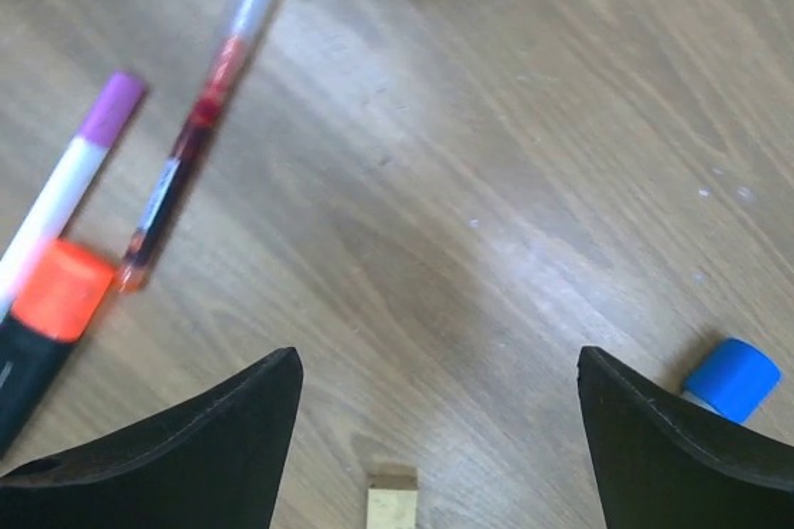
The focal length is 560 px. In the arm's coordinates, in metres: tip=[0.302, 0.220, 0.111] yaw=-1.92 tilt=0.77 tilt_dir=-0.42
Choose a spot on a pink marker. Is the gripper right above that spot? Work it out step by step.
Pink marker: at (83, 157)
Where the gripper would land: (430, 309)
Offset right in the picture ≈ -0.137 m
Offset up in the picture ≈ 0.065 m
Picture right, in the arm's axes = (cos(yaw), sin(yaw)) = (cos(-1.92), sin(-1.92)) = (-0.342, -0.940)
Picture up, in the arm's axes = (-sin(yaw), cos(yaw)) = (0.940, -0.342)
Move = offset right · picture right + offset up · picture up = -0.137 · (-0.342, -0.940) + 0.065 · (0.940, -0.342) = (0.108, 0.107) m
Goal = tip + move = (0.302, 0.220) + (0.108, 0.107) = (0.410, 0.327) m
Distance to move = √(0.108² + 0.107²) = 0.152 m
Lined up (within 0.02 m)? 0.152 ≥ 0.02, so no
